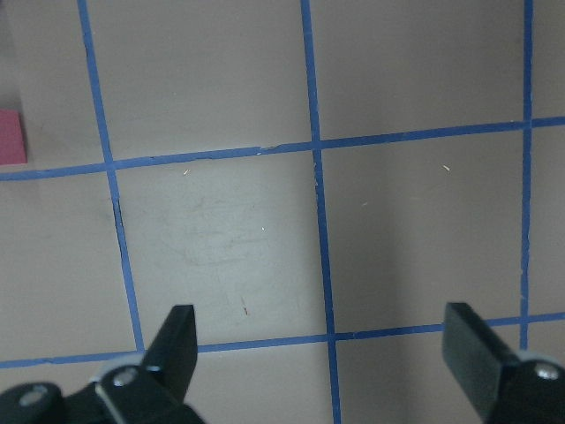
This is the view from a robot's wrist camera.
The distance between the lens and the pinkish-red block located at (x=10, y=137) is 455 millimeters.
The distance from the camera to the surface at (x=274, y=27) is 450 millimeters.
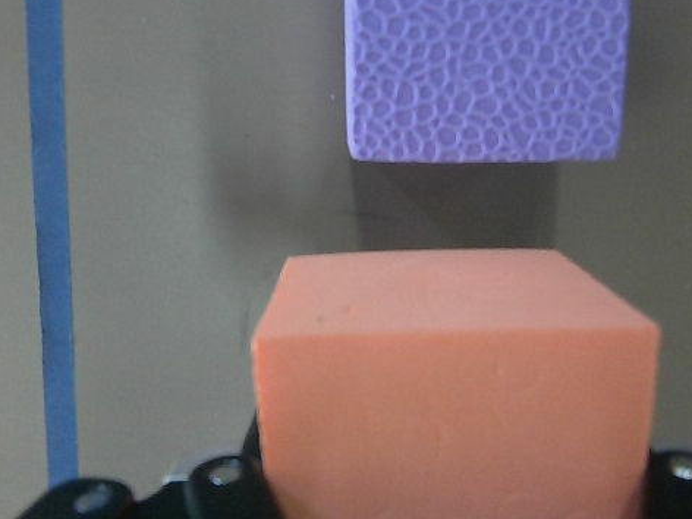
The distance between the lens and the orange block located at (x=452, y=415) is 109 millimeters.
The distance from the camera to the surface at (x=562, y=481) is 107 millimeters.
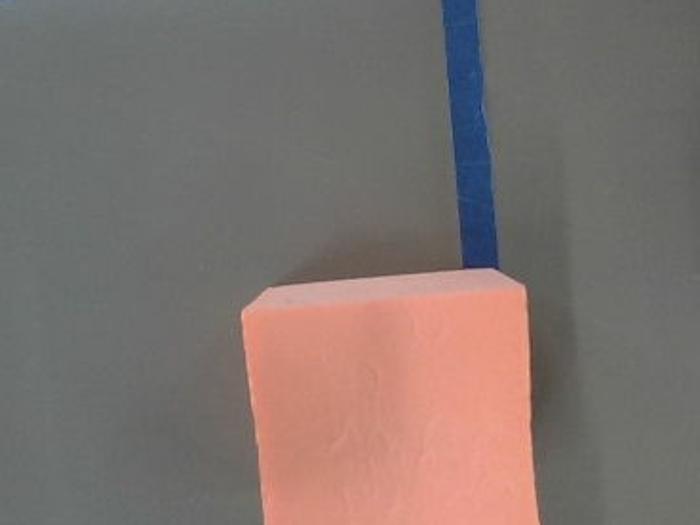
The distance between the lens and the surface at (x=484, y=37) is 238 millimeters.
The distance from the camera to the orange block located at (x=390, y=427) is 186 millimeters.
